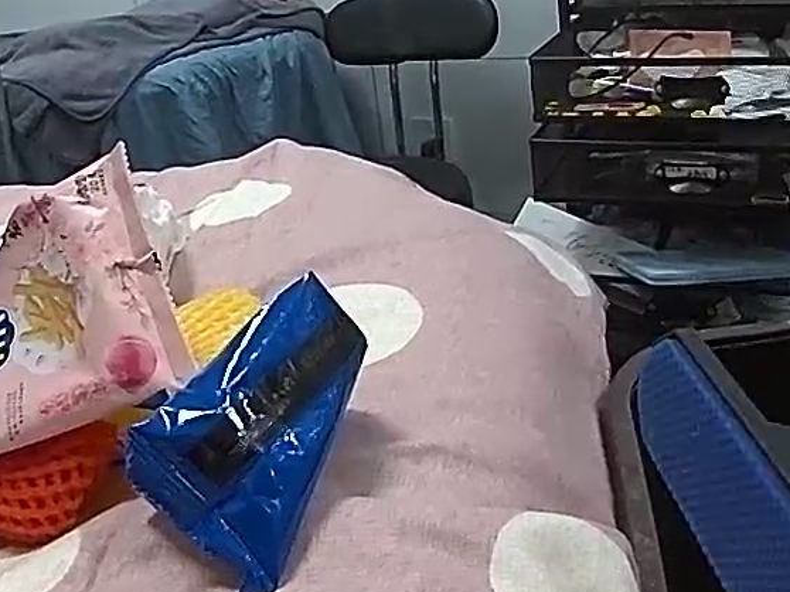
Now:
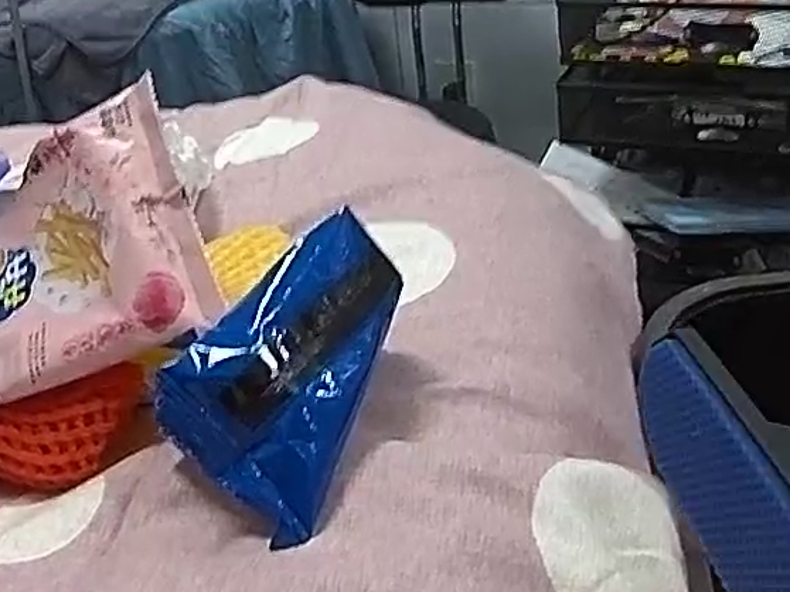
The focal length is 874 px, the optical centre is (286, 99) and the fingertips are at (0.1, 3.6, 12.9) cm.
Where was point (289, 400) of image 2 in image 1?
[255, 458]
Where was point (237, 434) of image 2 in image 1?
[205, 490]
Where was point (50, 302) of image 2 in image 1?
[27, 362]
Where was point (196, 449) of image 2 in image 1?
[166, 505]
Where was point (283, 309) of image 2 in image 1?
[250, 371]
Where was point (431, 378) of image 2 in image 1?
[393, 437]
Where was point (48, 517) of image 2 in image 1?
[26, 569]
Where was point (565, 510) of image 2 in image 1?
[522, 561]
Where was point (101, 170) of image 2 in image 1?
[76, 236]
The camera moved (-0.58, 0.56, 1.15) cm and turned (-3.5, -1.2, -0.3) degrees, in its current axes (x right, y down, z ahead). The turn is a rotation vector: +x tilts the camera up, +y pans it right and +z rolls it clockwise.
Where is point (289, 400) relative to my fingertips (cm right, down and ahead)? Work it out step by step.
Match in image 1: (255, 458)
Lens distortion: too large to triangulate
Depth: about 23.4 cm
Right of the camera: about 0.1 cm
Down from the camera: about 8.4 cm
Offset = (right, down, depth) - fingertips = (0.1, 8.4, 23.4) - (0.1, 3.6, 12.9) = (0.0, 4.8, 10.5) cm
Between the fingers? no
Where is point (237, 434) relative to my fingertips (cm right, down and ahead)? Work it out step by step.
Match in image 1: (205, 490)
Lens distortion: too large to triangulate
Depth: about 22.9 cm
Right of the camera: about -1.4 cm
Down from the camera: about 9.2 cm
Offset = (right, down, depth) - fingertips = (-1.4, 9.2, 22.9) - (0.1, 3.6, 12.9) = (-1.5, 5.6, 10.0) cm
Between the fingers? no
